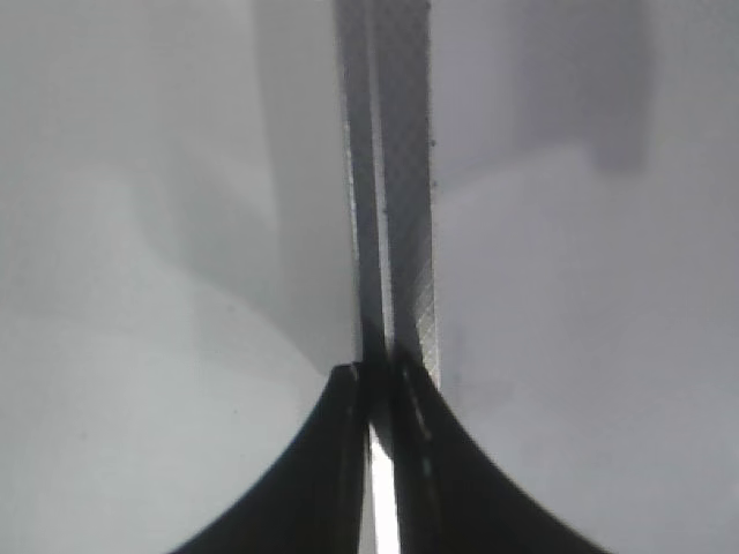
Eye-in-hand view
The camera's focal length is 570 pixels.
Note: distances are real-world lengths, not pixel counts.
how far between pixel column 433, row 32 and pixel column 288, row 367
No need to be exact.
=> approx. 7cm
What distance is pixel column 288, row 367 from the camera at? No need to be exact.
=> approx. 12cm
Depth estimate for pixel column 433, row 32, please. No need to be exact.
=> approx. 10cm
